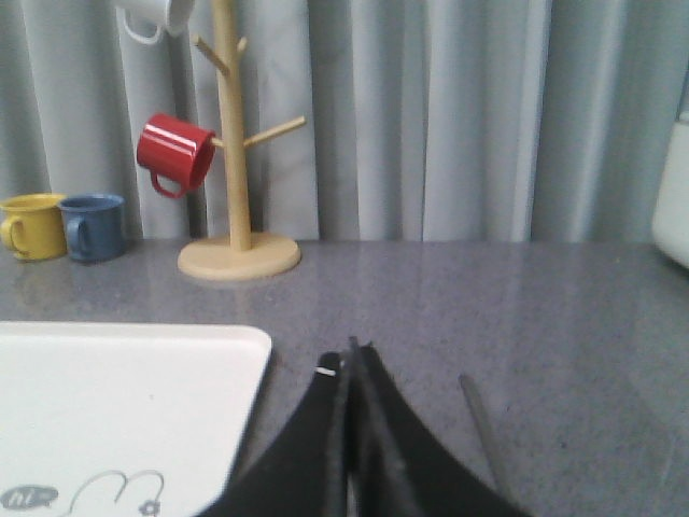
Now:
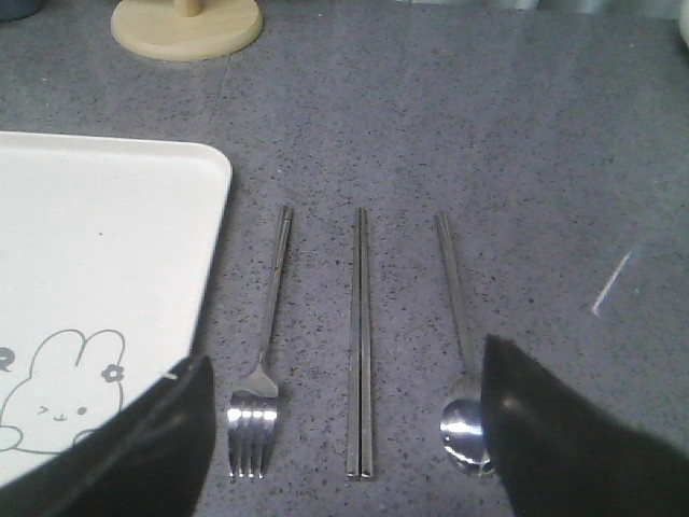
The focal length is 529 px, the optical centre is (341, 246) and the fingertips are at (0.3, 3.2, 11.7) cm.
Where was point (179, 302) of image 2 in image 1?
[217, 448]
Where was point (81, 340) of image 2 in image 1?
[123, 481]
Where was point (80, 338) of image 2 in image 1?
[122, 479]
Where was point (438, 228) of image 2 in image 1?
[464, 388]
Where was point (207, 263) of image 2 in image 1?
[244, 416]
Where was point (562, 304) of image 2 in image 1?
[596, 447]
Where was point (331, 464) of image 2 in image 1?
out of view
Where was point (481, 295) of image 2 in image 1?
[514, 441]
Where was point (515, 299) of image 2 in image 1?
[547, 445]
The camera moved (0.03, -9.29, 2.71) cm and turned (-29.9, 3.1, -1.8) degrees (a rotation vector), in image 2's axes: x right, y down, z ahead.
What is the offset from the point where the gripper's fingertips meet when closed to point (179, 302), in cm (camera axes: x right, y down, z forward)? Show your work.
Match in image 1: (217, 448)
Lens distortion: small
Without the rotation = (217, 448) rotated by (29.9, -3.1, 1.8) degrees = (192, 159)
Parallax in y = 159 - 302 = -143 px
Pixels from centre = 159 - 246 = -87 px
Depth = (focal length * move down - pixels from centre * move ahead) / parallax = (529 * (-9.29) - (-87) * 2.71) / (-143) = (-4914.41 - (-235.77)) / (-143) = -4678.64 / (-143) = 32.7 cm
Right of the camera = (x - centre x) * depth / focal length = (179 - 341) * 32.7 / 529 = -10.0 cm
Down from the camera = (y - centre y) * depth / focal length = (302 - 246) * 32.7 / 529 = 3.5 cm
From the fingertips = (right, down, depth) - fingertips = (-10.0, 3.5, 32.7) - (0.3, 3.2, 11.7) = (-10.3, 0.3, 21.0) cm
Between the fingers? no
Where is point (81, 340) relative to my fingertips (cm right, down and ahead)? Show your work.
Match in image 1: (123, 481)
Lens distortion: small
Without the rotation = (123, 481) rotated by (29.9, -3.1, 1.8) degrees = (105, 186)
Parallax in y = 186 - 340 = -154 px
Pixels from centre = 186 - 246 = -60 px
Depth = (focal length * move down - pixels from centre * move ahead) / parallax = (529 * (-9.29) - (-60) * 2.71) / (-154) = (-4914.41 - (-162.6)) / (-154) = -4751.81 / (-154) = 30.9 cm
Right of the camera = (x - centre x) * depth / focal length = (81 - 341) * 30.9 / 529 = -15.2 cm
Down from the camera = (y - centre y) * depth / focal length = (340 - 246) * 30.9 / 529 = 5.5 cm
From the fingertips = (right, down, depth) - fingertips = (-15.2, 5.5, 30.9) - (0.3, 3.2, 11.7) = (-15.5, 2.3, 19.2) cm
Between the fingers? no
